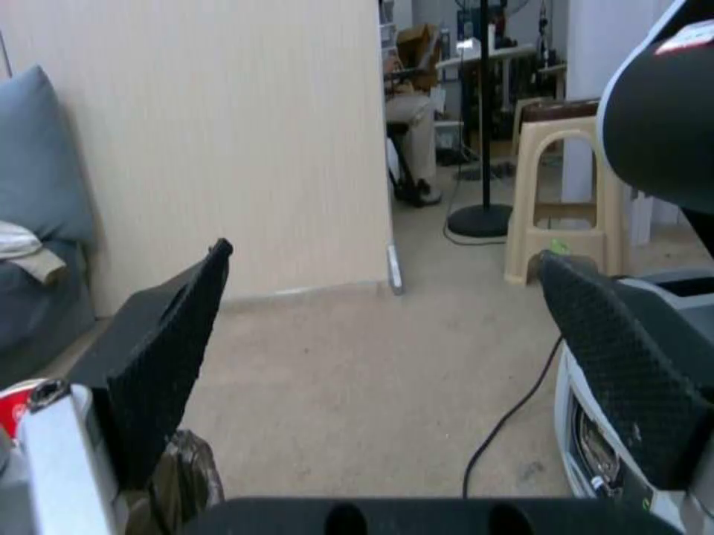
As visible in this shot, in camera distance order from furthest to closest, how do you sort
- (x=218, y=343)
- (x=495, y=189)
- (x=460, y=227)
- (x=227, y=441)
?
1. (x=495, y=189)
2. (x=460, y=227)
3. (x=218, y=343)
4. (x=227, y=441)

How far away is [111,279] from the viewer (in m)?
1.357

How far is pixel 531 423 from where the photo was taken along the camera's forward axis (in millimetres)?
710

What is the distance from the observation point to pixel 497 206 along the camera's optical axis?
1865mm

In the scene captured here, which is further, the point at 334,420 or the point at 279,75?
the point at 279,75

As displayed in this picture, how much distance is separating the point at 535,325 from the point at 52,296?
4.849 ft

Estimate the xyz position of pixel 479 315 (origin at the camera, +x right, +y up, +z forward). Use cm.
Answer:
(36.3, -11.1, 109.2)

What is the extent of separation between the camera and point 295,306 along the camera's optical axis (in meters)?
1.280

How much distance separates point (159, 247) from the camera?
4.378 ft

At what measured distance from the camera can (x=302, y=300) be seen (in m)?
1.319

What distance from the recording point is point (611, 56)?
1.366 m

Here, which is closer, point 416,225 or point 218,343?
point 218,343

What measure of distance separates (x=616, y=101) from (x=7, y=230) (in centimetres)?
152.4

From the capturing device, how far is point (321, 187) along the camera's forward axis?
130.5 cm

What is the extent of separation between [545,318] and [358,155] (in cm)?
72.1

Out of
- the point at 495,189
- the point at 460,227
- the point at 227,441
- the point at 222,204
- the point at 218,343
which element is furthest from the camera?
the point at 495,189

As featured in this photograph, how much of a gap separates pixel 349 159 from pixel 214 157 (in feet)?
1.557

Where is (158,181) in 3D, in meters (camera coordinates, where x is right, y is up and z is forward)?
(-0.715, 0.228, 1.282)

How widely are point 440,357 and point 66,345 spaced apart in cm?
124.8

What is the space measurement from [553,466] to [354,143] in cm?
94.9

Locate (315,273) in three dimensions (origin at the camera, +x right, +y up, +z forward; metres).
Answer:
(-0.164, -0.018, 1.371)

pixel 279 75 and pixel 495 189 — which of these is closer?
pixel 279 75

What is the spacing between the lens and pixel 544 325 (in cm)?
100.6
